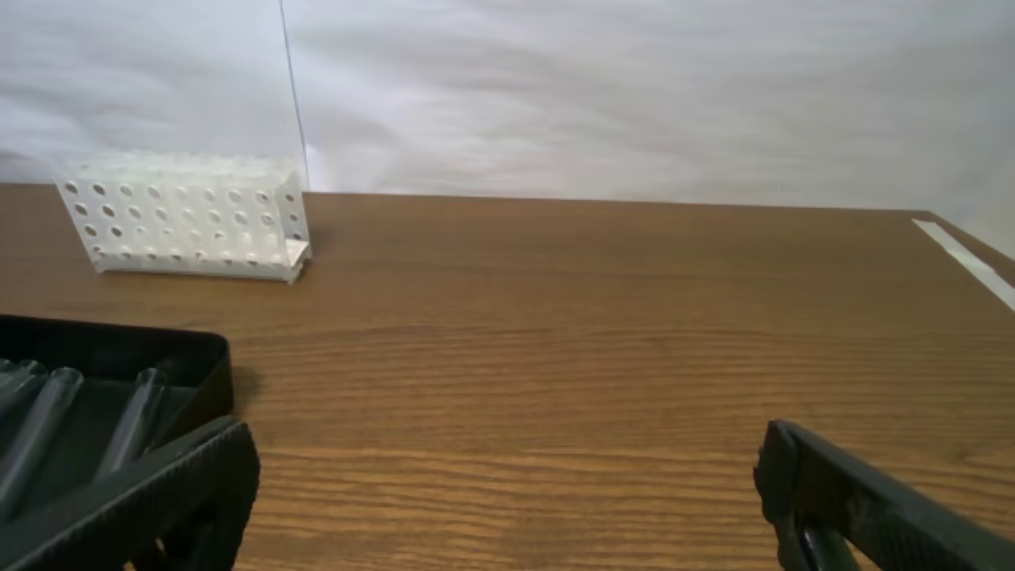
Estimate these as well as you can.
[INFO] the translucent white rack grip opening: 4.0 inches
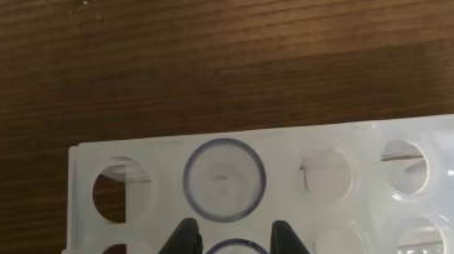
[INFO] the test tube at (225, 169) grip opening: 0.9 inches
